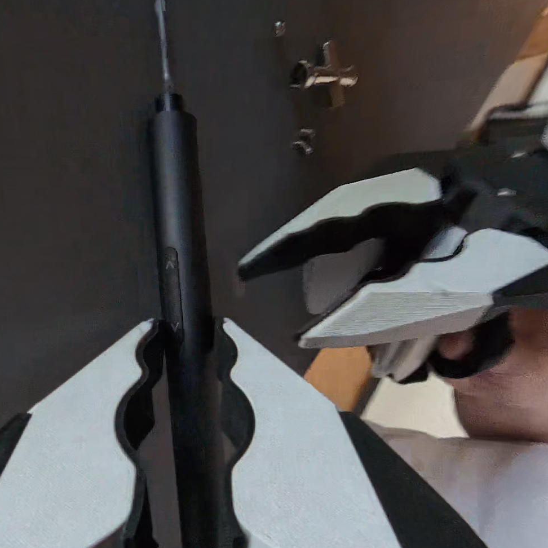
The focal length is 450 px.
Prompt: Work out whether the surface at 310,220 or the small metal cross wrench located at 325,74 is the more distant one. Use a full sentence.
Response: Measured from the camera, the farther of the surface at 310,220 and the small metal cross wrench located at 325,74 is the small metal cross wrench located at 325,74.

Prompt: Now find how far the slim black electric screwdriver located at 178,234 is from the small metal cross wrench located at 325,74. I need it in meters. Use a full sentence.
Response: In the real scene, the small metal cross wrench located at 325,74 and the slim black electric screwdriver located at 178,234 are separated by 0.13 m, point to point.

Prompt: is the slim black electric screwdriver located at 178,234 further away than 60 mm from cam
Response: yes

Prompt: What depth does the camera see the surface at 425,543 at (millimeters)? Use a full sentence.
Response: Relative to the camera, the surface at 425,543 sits at a depth of 67 mm.

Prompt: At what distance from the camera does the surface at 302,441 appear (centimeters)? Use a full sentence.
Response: The surface at 302,441 lies at roughly 9 cm from the camera.

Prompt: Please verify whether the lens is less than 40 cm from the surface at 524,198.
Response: yes

